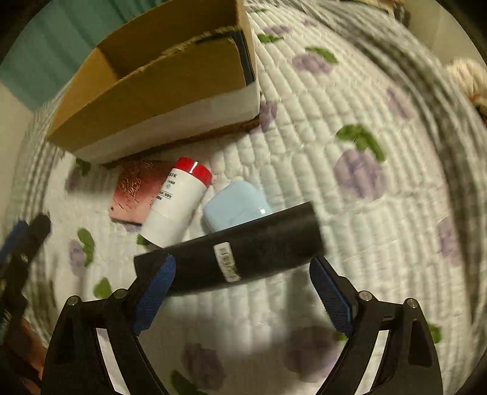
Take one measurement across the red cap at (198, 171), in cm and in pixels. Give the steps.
Real size ~ 3.3 cm
Opposite edges: (177, 160), (211, 179)
Size in the image = sqrt((211 - 177)**2 + (179 - 160)**2) = 39 px
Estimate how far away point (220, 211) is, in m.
0.14
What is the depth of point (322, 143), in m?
0.14
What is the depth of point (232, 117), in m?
0.15
